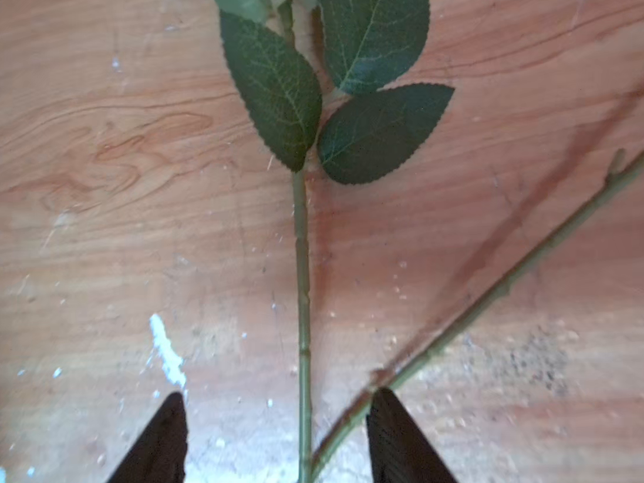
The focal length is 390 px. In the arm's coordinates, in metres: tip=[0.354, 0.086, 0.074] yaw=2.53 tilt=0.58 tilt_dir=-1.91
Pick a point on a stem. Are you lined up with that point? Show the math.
Stem: pixel (624, 175)
Where the gripper would land: (302, 340)
Error right in the image ~ 0.104 m
Error up in the image ~ 0.055 m
Image right, in the arm's axes = (cos(yaw), sin(yaw)) = (cos(2.53), sin(2.53)) = (-0.819, 0.574)
Image up, in the arm's axes = (-sin(yaw), cos(yaw)) = (-0.574, -0.819)
Move = error right * image right + error up * image up = 0.104 * (-0.819, 0.574) + 0.055 * (-0.574, -0.819) = (-0.117, 0.015) m
Goal = tip + move = (0.354, 0.086) + (-0.117, 0.015) = (0.237, 0.101) m
Distance to move = sqrt((-0.117)**2 + 0.015**2) = 0.118 m
Lined up (within 0.02 m)? 0.118 >= 0.02, so no
